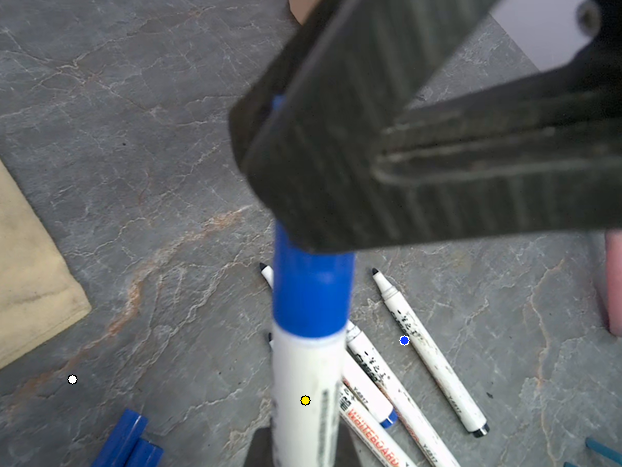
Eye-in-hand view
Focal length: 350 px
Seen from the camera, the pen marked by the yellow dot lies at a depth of 6 centimeters.
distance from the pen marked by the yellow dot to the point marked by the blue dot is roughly 21 centimeters
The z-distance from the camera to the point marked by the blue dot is 25 centimeters.
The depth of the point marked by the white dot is 18 centimeters.
